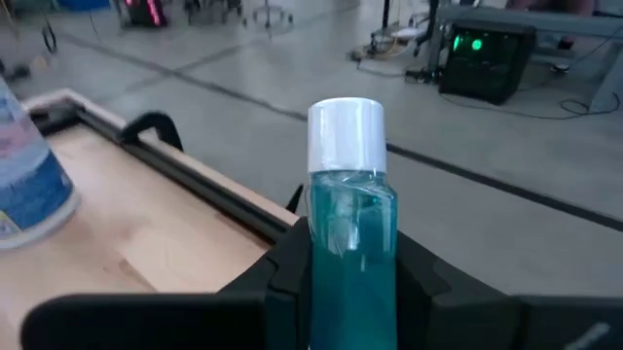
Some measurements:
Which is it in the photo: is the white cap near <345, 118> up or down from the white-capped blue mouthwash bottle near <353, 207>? Up.
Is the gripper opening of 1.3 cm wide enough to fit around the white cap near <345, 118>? No.
